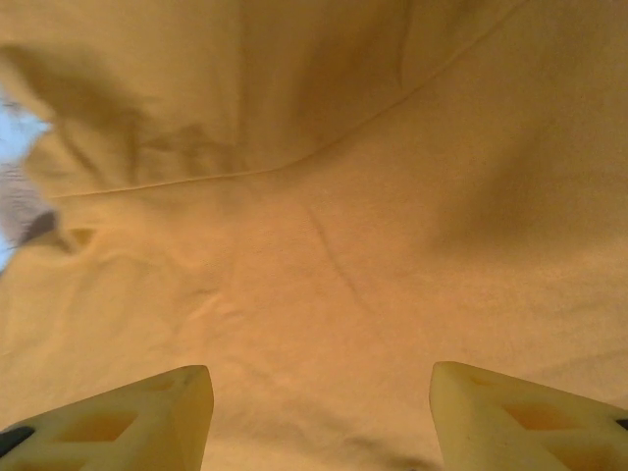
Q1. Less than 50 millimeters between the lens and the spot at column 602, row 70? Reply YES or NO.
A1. NO

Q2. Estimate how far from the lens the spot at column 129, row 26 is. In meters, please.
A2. approx. 0.131 meters

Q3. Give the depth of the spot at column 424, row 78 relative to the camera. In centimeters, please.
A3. approx. 10.9 centimeters

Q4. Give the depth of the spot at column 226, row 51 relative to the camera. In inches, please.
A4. approx. 4.9 inches

